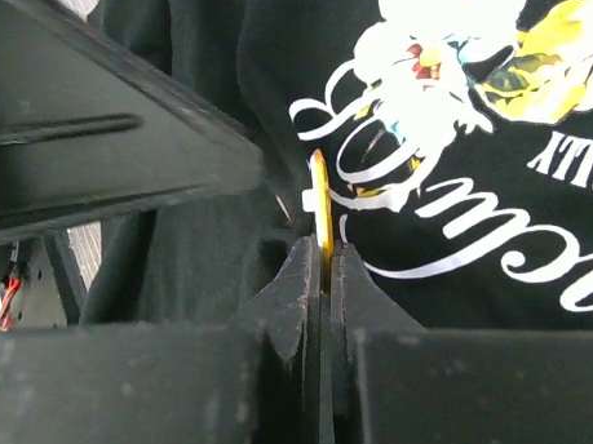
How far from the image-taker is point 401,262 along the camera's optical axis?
0.476 feet

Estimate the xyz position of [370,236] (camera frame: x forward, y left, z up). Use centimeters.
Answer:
(15.3, -2.3, -0.4)

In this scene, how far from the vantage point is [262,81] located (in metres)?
0.191

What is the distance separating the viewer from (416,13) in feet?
0.478

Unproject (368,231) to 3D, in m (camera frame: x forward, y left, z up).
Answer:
(0.154, -0.022, -0.003)

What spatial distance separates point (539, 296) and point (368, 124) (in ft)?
0.235

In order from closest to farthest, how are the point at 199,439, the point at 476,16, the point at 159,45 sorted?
the point at 199,439 < the point at 476,16 < the point at 159,45

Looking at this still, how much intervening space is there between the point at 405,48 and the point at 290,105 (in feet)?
0.159

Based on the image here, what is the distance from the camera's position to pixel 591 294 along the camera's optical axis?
11.0cm

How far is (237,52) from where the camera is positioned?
203 millimetres

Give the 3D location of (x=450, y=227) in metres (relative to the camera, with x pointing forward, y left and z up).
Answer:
(0.135, -0.042, -0.002)

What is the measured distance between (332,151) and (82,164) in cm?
7.5

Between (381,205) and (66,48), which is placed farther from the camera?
(381,205)

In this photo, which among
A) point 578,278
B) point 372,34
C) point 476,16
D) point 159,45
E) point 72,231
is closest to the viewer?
point 578,278

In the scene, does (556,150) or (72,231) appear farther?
(72,231)

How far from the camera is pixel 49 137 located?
129 millimetres

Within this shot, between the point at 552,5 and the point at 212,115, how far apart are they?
9.2 centimetres

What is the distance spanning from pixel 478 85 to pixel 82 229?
9.69 inches

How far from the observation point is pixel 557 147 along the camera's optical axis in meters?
0.115

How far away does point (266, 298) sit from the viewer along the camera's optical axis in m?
0.100

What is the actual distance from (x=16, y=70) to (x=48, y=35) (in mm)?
11

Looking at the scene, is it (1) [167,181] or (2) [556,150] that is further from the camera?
(1) [167,181]

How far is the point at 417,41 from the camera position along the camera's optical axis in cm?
14.5
